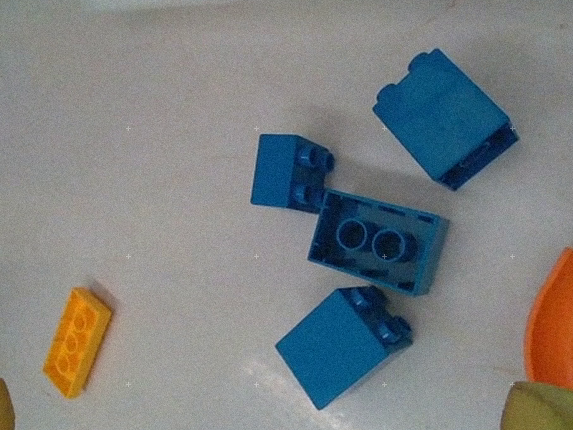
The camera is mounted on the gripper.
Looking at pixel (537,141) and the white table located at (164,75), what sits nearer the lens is pixel (537,141).
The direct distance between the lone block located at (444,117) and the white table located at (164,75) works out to 182 mm.
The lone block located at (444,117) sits 182 mm from the camera.
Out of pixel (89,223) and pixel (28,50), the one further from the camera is pixel (28,50).
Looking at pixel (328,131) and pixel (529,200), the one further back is pixel (328,131).
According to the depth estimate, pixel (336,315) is 195 mm from the camera.
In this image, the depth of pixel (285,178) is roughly 212 mm.
